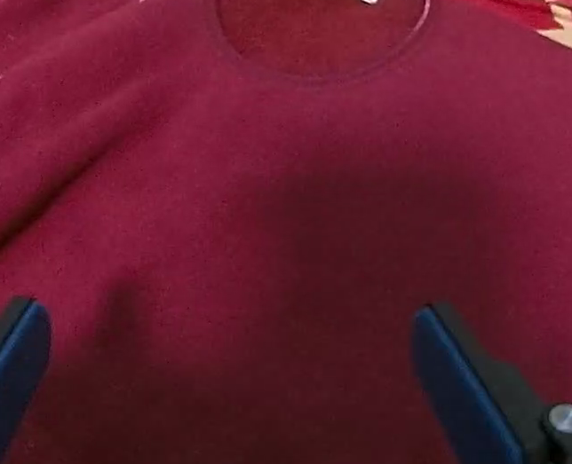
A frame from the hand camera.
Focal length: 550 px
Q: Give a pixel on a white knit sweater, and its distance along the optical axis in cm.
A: I can't spot any white knit sweater.
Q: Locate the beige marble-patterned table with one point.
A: I don't see the beige marble-patterned table anywhere in the frame.
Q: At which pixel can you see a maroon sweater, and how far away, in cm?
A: <216, 176>, 17.7 cm
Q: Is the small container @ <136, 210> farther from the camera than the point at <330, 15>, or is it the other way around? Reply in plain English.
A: I don't see the small container anywhere in the frame.
